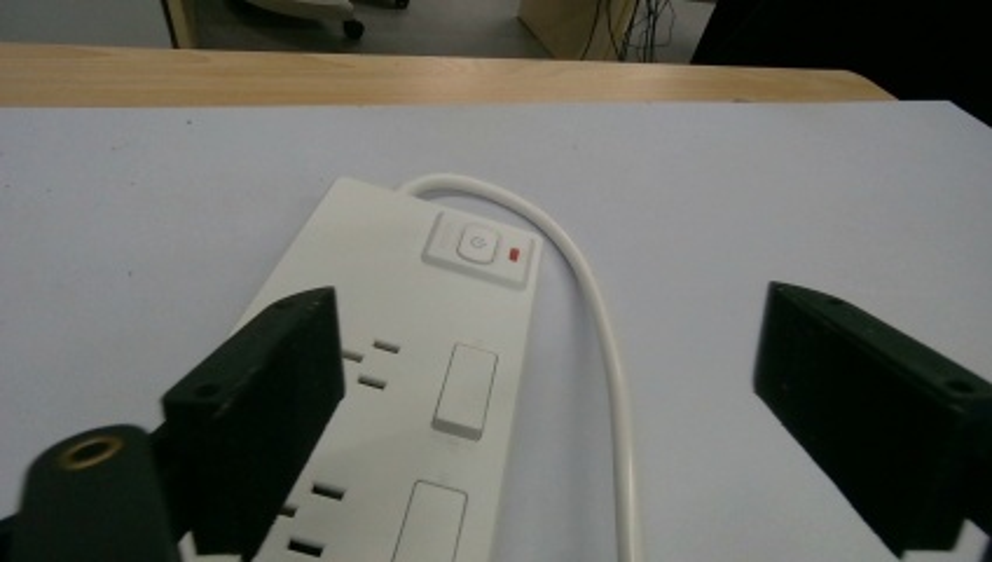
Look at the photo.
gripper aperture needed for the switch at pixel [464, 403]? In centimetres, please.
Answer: 1.3 cm
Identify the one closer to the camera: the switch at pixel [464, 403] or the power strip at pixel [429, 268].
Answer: The switch
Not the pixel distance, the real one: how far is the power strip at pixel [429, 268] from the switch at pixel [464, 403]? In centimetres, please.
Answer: 5.3 cm
